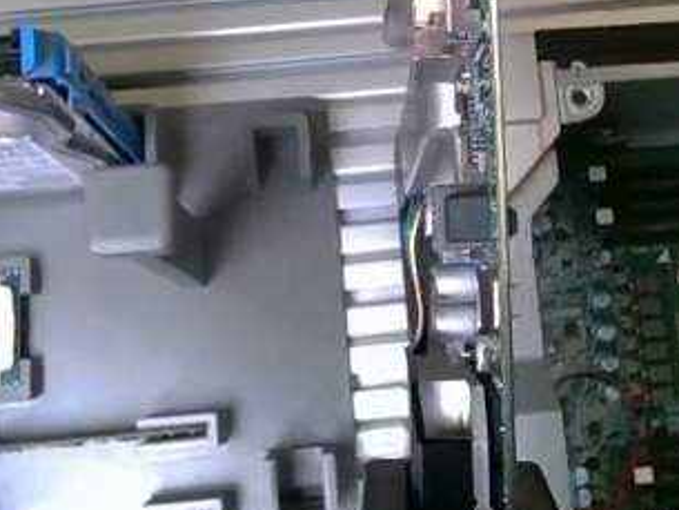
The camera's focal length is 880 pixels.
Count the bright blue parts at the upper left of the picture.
One
Does pixel <74, 125> or the tray at pixel <237, 355> sit farther from the camera?
The tray at pixel <237, 355>
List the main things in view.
Grey tray, circuit boards, thin coloured wires, blue plastic part, gripper fingers
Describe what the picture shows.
A gripper at the bottom edge holds a circuit board seen edge-on, with a grey moulded tray holding parts on the left and a green circuit board in a casing on the right.
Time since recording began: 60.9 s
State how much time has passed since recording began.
60.9 seconds have passed since recording began.
